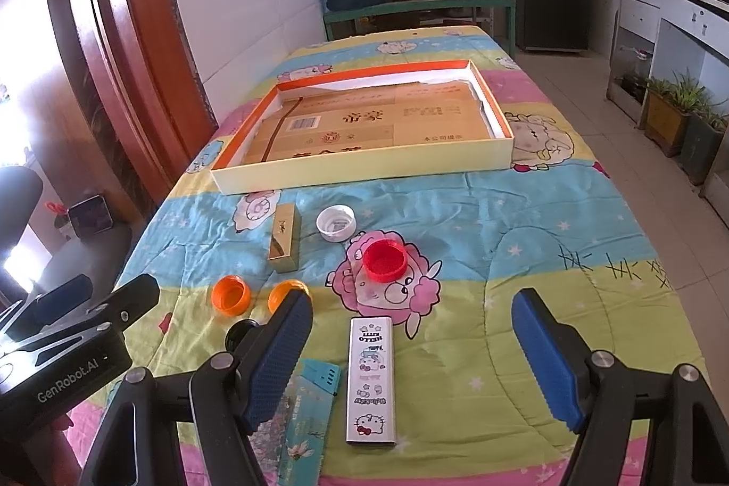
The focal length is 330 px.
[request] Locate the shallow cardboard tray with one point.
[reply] (359, 173)
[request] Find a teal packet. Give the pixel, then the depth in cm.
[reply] (307, 426), 13.9 cm
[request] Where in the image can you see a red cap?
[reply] (384, 261)
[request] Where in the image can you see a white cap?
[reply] (336, 223)
